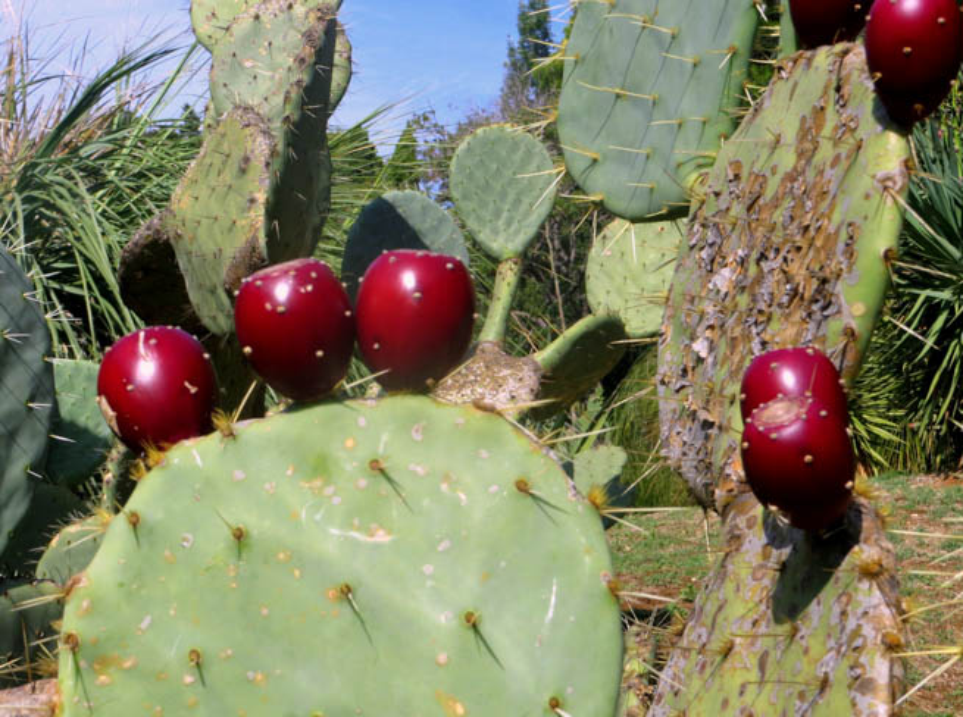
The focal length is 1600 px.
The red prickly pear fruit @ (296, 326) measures 5.4 cm across.
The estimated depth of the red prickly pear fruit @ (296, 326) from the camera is 74.8 cm.
